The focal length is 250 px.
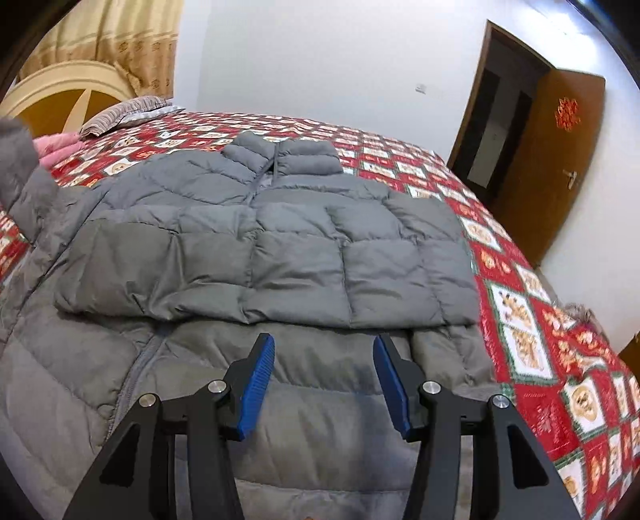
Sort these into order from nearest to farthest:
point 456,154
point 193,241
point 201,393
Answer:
point 201,393 → point 193,241 → point 456,154

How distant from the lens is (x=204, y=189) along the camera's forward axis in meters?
0.252

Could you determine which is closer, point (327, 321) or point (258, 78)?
point (327, 321)

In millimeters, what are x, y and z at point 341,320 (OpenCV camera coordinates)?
(11, 26, 139)

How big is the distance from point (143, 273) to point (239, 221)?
0.096 meters

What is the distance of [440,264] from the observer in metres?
0.175

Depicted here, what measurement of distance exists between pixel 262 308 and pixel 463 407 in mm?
113

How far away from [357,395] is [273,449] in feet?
0.163

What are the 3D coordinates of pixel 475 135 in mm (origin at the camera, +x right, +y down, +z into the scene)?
(2269, -2064, 2676)

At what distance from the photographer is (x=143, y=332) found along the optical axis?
11.7cm

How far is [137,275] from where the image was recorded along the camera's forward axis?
0.454 feet

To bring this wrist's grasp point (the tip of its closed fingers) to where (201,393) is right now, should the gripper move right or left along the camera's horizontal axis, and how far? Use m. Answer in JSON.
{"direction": "left", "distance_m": 0.040}

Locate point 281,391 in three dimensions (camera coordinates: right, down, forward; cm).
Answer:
(-1.9, 5.5, 10.8)

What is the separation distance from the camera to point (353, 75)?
1.472 metres

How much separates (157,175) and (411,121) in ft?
6.696

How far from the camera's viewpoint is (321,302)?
145 millimetres

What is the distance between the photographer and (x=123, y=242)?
0.493 ft

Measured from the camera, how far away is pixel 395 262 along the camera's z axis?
0.173m

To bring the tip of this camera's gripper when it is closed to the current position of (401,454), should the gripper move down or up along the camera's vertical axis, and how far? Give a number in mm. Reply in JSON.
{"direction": "down", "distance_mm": 46}

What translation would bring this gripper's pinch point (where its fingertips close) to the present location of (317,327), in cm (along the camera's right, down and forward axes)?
(-0.4, -0.7, 1.1)

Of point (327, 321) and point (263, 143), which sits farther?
point (263, 143)

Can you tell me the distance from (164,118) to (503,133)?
4222mm

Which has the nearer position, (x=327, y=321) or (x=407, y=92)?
(x=327, y=321)

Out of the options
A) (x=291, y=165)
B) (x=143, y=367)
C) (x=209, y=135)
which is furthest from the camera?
(x=209, y=135)

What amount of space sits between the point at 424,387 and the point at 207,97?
2.534 meters

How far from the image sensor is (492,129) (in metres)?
2.572

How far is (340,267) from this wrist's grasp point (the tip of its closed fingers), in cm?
5.8
